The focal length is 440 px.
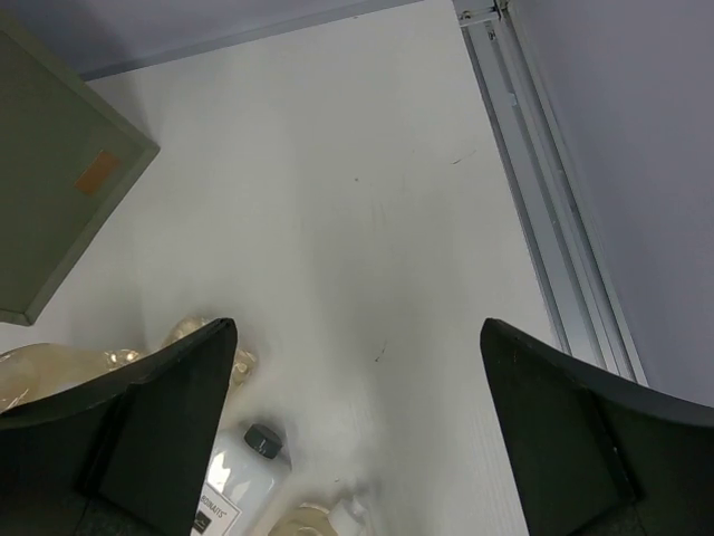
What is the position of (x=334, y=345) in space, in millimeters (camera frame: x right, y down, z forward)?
(-28, 75, 451)

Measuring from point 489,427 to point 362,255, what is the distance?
21.4 centimetres

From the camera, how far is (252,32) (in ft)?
1.790

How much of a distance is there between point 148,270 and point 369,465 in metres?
0.315

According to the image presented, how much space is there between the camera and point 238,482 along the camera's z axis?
386mm

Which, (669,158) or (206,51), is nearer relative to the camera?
(669,158)

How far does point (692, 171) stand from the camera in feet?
1.104

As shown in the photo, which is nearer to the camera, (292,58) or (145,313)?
(145,313)

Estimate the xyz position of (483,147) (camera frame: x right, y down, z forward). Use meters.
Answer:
(0.136, -0.138, 0.484)

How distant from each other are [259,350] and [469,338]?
216mm

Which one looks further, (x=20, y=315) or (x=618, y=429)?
(x=20, y=315)

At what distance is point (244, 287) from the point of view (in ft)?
1.546

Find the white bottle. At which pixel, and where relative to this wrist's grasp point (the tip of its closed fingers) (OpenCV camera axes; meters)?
[240,491], offset (-0.105, 0.174, 0.235)

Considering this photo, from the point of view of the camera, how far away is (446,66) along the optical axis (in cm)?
50.9

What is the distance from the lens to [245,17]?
534mm

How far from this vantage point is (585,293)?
0.450 metres

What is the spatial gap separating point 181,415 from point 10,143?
1.340ft

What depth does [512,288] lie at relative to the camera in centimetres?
44.9
